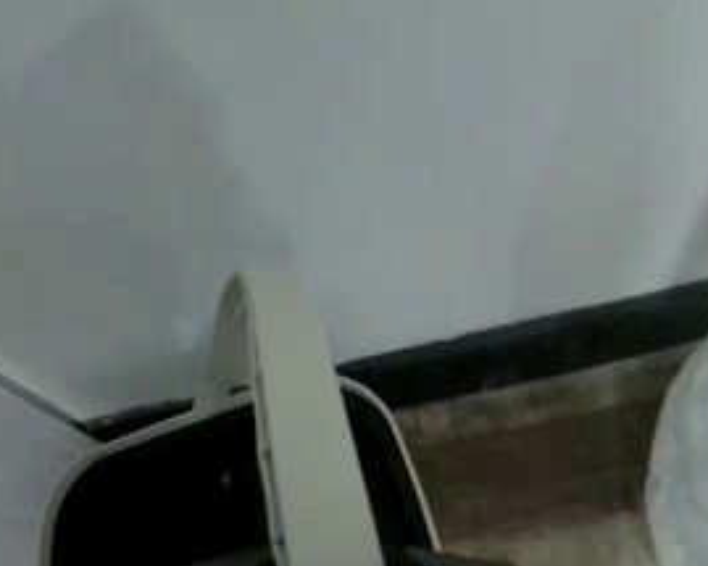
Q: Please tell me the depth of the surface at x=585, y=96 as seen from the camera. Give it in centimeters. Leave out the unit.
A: 17.8
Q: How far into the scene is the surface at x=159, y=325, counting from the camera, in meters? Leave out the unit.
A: 0.270
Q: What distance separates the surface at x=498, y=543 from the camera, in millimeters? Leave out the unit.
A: 296
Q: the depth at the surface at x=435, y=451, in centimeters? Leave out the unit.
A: 35.5
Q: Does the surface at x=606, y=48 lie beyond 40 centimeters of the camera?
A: No
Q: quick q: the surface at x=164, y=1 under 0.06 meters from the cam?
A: No
